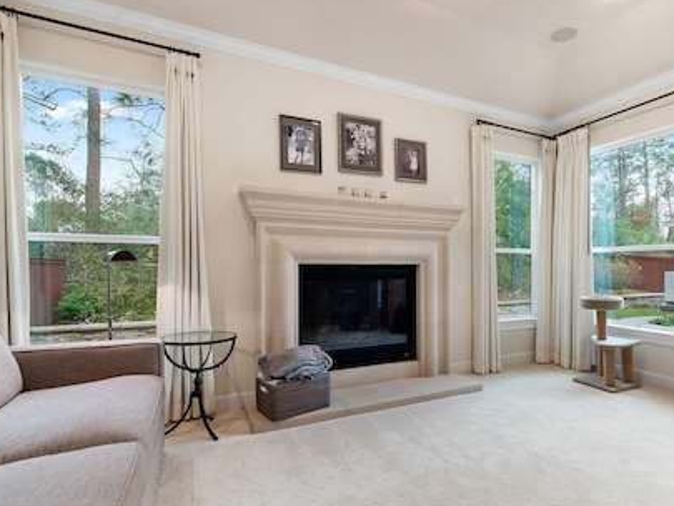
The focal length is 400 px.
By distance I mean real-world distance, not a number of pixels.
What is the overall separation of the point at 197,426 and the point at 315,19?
9.95ft

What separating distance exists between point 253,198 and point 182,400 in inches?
58.8

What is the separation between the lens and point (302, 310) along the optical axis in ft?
11.2

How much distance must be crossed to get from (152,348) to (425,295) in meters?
2.26

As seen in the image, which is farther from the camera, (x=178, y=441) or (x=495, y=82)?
(x=495, y=82)

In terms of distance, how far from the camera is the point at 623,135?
11.6 ft

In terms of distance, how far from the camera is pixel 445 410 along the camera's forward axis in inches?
114

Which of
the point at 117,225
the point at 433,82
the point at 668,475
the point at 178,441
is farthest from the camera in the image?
the point at 433,82

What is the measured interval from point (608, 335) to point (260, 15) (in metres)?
4.20

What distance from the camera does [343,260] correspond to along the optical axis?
3461 millimetres

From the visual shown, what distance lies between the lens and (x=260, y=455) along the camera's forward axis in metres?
2.38

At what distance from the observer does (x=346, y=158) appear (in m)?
3.57

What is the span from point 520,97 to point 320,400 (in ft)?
11.5

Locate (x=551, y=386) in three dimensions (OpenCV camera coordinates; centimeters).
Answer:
(193, 120, 327)

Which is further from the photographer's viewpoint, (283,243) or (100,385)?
(283,243)

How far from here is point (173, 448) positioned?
2.57 meters

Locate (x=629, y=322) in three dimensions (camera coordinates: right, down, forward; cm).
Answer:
(292, 69, 354)

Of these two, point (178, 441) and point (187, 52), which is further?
point (187, 52)

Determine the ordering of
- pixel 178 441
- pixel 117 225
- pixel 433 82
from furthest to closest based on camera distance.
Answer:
pixel 433 82 → pixel 117 225 → pixel 178 441

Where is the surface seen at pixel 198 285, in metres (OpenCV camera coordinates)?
(-0.92, 0.24, 3.03)

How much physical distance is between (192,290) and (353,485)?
1730 mm

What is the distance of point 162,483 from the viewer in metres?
2.15

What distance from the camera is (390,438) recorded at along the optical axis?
2.48 m
